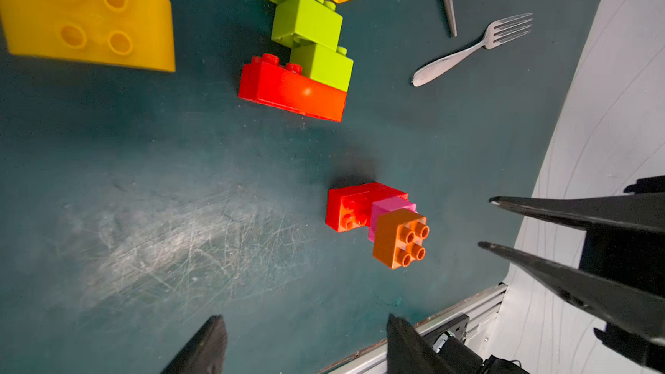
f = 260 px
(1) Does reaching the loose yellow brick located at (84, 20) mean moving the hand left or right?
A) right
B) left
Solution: B) left
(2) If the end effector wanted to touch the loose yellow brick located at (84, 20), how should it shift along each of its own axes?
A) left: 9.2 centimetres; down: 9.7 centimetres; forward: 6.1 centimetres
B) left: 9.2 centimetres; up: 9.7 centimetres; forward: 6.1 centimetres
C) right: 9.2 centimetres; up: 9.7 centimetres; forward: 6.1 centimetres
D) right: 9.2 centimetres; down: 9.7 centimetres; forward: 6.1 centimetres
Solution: B) left: 9.2 centimetres; up: 9.7 centimetres; forward: 6.1 centimetres
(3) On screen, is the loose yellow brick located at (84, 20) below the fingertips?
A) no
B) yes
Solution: A) no
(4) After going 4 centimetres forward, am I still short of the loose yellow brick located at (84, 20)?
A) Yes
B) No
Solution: A) Yes
